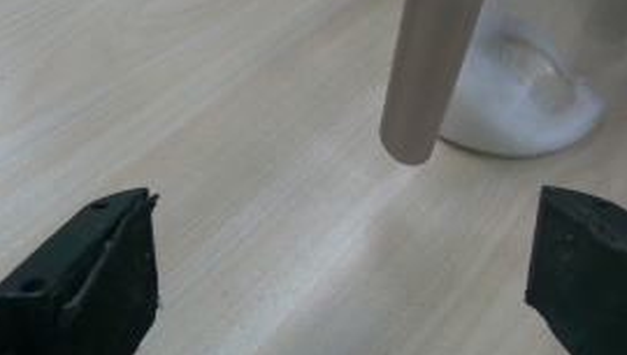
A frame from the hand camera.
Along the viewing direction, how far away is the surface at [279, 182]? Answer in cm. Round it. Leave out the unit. 18
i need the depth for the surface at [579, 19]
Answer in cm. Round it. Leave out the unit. 15
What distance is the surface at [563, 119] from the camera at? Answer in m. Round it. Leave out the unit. 0.18
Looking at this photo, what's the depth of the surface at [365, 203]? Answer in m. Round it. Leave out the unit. 0.17
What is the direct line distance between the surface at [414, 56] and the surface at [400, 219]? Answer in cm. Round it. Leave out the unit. 6
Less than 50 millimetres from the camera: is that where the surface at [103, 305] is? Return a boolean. False
